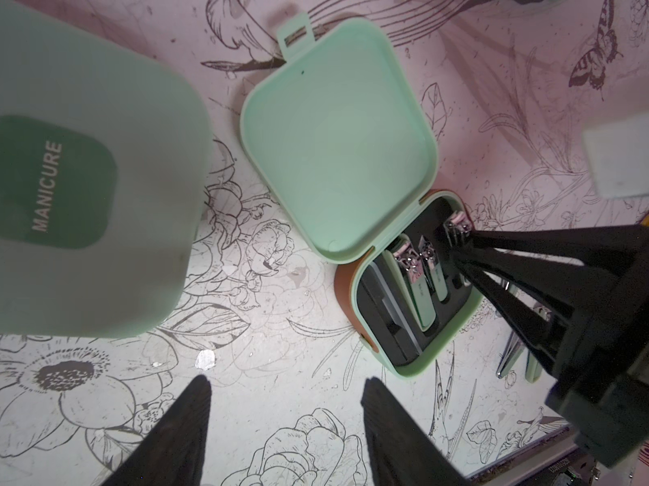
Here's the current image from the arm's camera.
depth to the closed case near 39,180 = 0.083 m
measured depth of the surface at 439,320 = 0.225 m
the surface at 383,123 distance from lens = 0.182 m
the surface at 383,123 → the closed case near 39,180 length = 0.177 m
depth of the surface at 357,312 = 0.178 m
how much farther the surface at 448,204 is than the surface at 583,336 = 0.072 m
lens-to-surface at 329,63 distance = 0.157 m
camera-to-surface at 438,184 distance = 0.217 m
